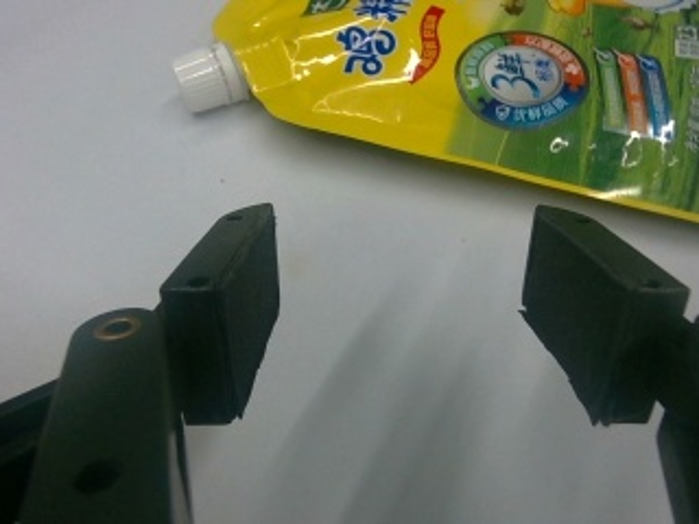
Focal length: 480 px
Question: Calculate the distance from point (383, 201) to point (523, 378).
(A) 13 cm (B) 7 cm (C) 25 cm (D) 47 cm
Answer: B

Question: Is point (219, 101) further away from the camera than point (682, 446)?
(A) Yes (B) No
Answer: A

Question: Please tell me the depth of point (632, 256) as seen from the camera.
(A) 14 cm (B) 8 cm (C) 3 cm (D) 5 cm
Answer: B

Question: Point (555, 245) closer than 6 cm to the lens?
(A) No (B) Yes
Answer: A

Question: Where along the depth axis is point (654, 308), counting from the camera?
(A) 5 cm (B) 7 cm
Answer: B

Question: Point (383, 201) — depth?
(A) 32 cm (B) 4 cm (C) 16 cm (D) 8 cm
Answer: C

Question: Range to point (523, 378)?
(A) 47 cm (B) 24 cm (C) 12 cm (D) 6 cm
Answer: C

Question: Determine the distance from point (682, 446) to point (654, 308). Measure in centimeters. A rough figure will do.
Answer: 2 cm.

